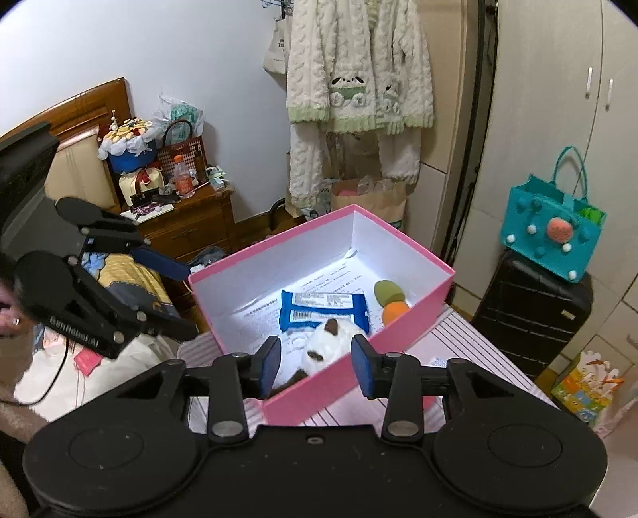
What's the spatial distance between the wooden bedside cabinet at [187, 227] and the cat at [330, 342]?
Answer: Roughly 92.1 centimetres.
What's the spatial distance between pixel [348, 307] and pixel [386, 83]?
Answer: Roughly 81.0 centimetres.
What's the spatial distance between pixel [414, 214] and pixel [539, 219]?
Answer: Roughly 73.1 centimetres.
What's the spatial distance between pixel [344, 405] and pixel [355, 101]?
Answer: Roughly 84.3 centimetres.
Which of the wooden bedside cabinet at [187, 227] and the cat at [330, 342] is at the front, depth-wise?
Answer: The cat.
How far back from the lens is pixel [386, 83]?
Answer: Roughly 81.6 centimetres.
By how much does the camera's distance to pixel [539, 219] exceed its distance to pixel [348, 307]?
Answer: Roughly 19.1 centimetres.
